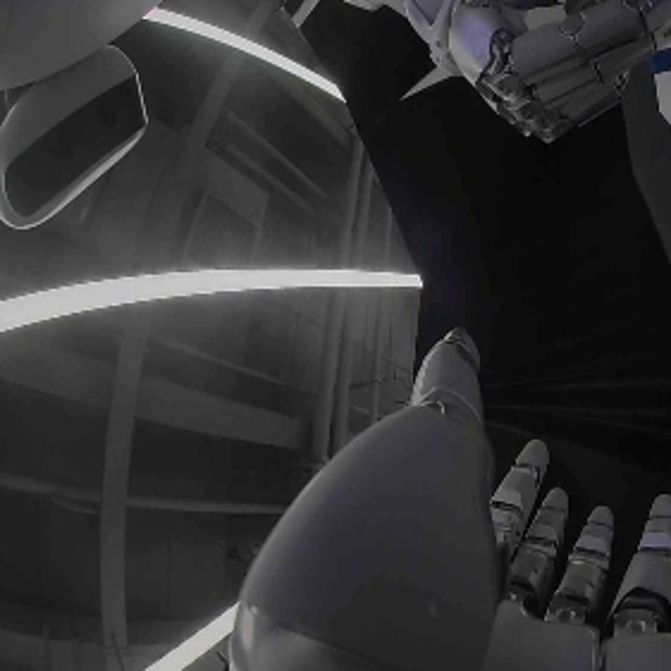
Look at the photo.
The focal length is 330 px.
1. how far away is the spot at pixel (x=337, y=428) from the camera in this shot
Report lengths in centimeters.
214.0 centimeters
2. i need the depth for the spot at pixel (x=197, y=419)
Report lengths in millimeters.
1901 millimeters
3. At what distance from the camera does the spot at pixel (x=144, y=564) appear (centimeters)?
198.6 centimeters
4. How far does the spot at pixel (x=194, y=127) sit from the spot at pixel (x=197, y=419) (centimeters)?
183.4 centimeters
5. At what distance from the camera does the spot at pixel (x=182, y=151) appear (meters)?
2.390 meters
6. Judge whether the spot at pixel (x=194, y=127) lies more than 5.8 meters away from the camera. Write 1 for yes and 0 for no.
0
